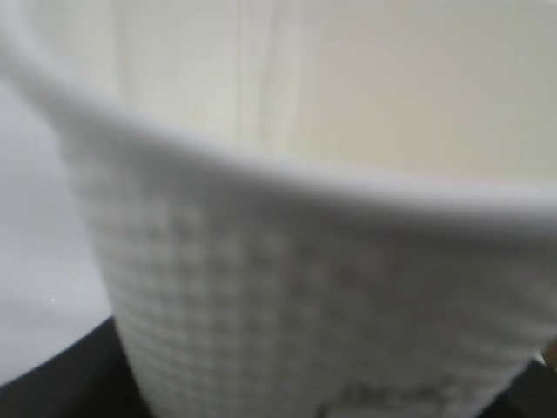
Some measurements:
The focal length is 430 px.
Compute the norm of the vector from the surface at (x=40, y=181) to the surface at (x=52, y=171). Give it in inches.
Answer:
0.6 in.
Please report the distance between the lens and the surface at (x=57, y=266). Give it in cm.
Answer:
23.9 cm.
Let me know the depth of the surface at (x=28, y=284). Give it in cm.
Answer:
22.5 cm.
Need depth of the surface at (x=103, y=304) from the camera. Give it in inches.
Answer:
9.0 in.
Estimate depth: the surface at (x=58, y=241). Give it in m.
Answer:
0.254 m.
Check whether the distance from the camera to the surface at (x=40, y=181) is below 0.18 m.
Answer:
No.
